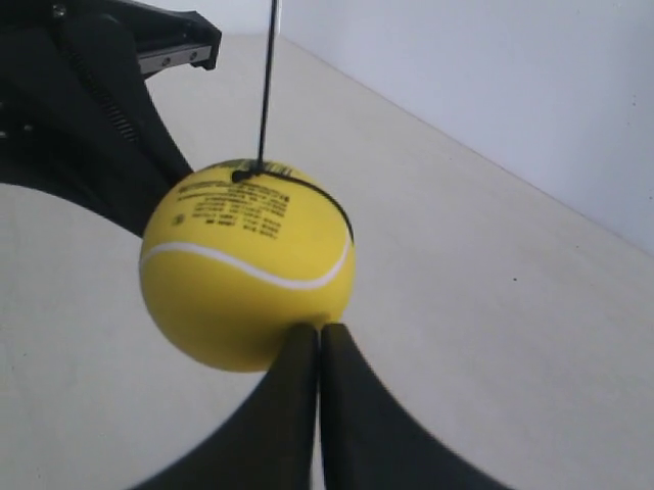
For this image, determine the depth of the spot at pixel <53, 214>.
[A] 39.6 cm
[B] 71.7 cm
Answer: [A]
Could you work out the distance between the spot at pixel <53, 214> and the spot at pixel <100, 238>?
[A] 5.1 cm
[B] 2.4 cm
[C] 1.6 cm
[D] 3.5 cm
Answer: [A]
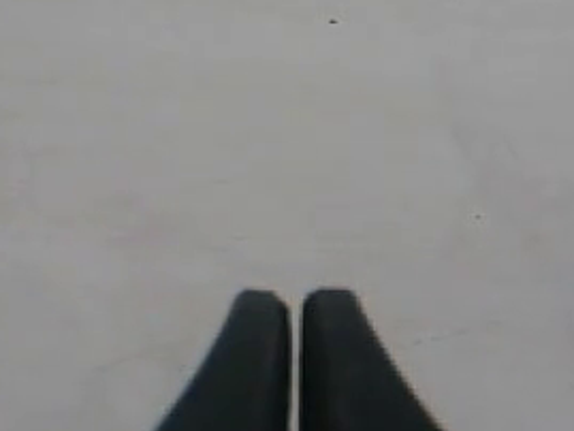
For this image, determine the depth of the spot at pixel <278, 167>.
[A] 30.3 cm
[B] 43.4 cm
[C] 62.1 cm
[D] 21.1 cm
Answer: [B]
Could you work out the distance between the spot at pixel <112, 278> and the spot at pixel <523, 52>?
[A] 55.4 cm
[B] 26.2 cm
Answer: [B]
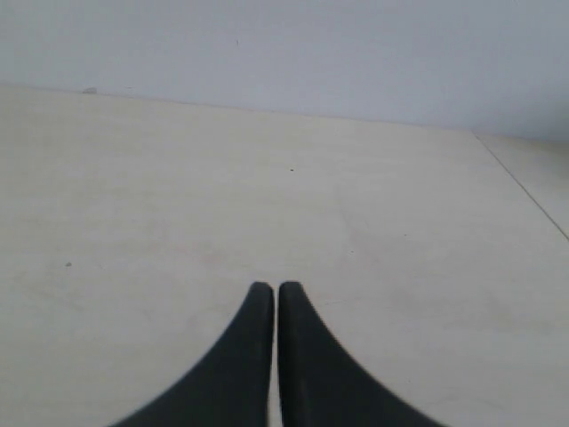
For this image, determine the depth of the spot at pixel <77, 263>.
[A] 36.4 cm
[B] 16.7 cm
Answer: [A]
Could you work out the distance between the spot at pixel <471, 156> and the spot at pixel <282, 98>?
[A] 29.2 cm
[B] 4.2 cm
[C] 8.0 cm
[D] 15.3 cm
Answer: [A]
